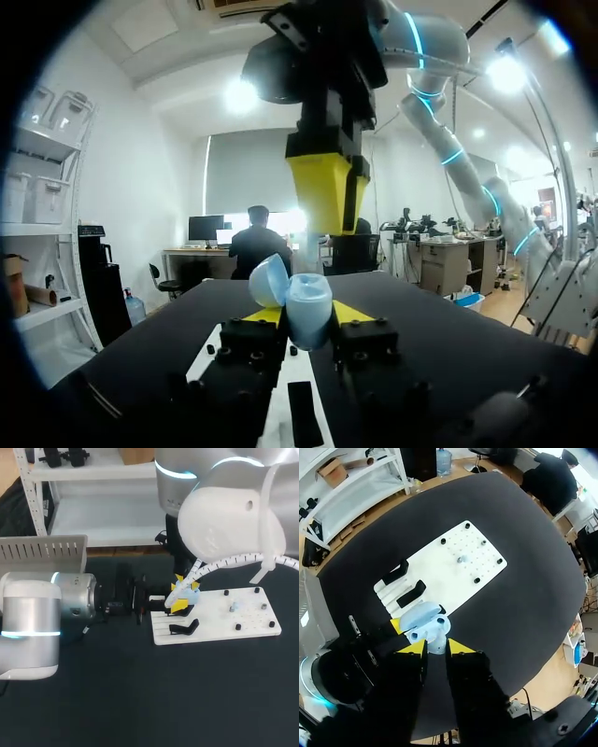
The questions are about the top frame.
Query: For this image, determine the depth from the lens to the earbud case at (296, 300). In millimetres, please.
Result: The camera is separated from the earbud case at (296, 300) by 105 mm.
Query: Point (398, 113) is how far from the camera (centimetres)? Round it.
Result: The distance from the camera to point (398, 113) is 218 cm.
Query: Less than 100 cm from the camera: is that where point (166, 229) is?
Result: nope
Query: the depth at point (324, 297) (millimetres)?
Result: Point (324, 297) has a depth from the camera of 107 mm.
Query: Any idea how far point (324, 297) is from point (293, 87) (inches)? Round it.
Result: The distance of point (324, 297) from point (293, 87) is about 6 in.
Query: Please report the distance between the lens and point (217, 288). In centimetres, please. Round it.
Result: Seen from the camera, point (217, 288) lies at a depth of 55 cm.
